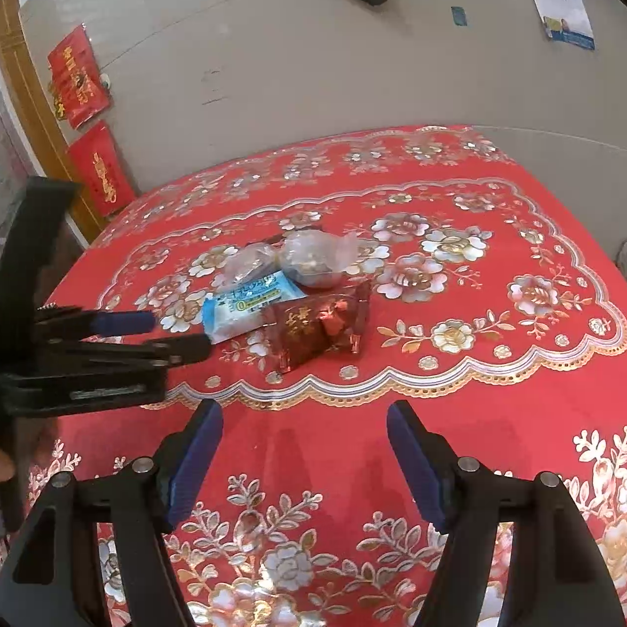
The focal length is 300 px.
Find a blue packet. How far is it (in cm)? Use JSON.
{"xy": [251, 301], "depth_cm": 22.8}
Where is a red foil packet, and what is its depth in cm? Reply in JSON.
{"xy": [320, 326], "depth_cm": 18.9}
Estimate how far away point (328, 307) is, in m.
0.188
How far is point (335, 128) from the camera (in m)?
0.552
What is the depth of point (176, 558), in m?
0.130
